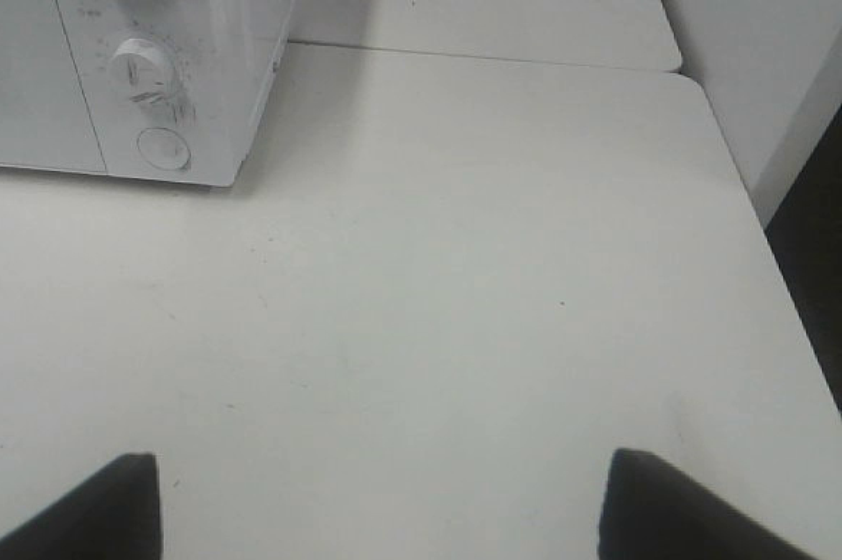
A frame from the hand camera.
Starting from the middle of the photo, should the arm slide left or right to avoid the round button at column 167, row 151?
right
Which edge of the photo, right or left, is the white knob at column 141, row 68 farther from?
right
